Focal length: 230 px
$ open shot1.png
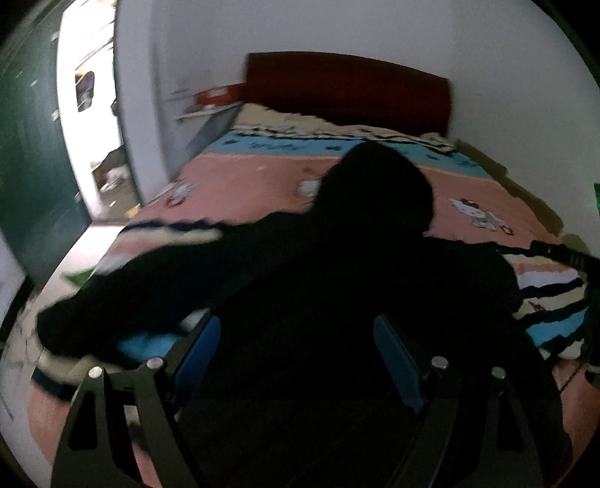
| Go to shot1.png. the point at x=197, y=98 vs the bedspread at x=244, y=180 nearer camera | bedspread at x=244, y=180 |
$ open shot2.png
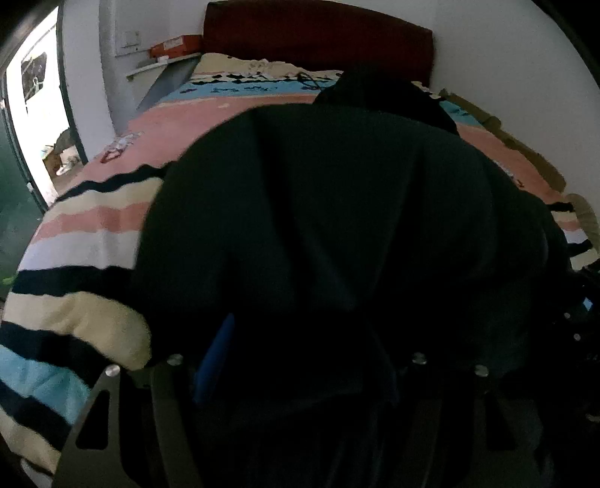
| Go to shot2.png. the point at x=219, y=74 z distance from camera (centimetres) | 83.0 |
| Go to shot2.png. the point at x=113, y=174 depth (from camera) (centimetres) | 26.0 |
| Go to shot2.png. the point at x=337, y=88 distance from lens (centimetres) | 26.6 |
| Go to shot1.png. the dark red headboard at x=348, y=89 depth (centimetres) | 119.2 |
